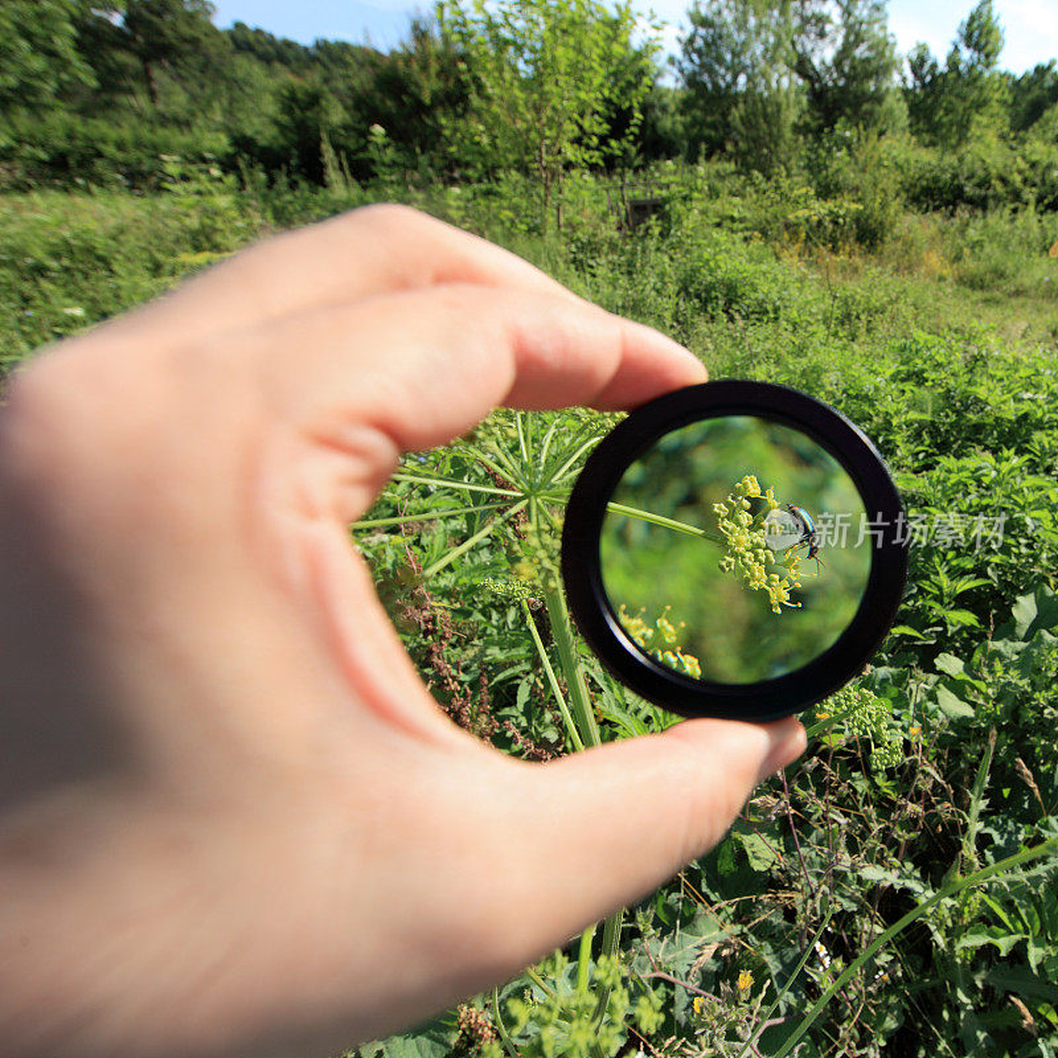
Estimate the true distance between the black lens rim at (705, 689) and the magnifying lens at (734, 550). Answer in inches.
about 0.9 in
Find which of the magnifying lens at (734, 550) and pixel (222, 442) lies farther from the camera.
the magnifying lens at (734, 550)
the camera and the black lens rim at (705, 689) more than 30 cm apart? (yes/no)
no
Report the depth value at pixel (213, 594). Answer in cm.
about 8.7 cm
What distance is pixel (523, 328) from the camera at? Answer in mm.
about 124 mm
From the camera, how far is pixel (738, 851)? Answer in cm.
about 19.0 cm
